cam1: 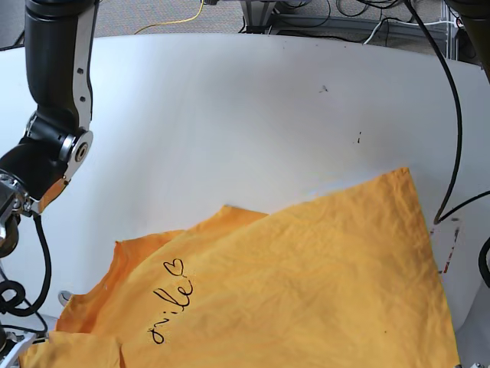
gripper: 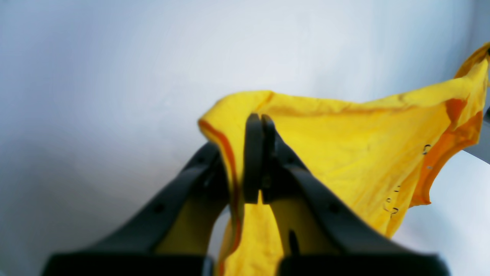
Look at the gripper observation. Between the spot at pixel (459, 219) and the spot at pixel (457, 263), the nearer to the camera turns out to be the spot at pixel (457, 263).
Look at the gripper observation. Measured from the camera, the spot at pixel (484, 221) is 0.54 metres away.
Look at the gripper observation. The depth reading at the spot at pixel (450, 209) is 0.58 metres.
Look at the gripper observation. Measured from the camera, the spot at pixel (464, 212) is 0.57 metres away.
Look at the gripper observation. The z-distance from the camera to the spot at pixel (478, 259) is 0.48 metres.
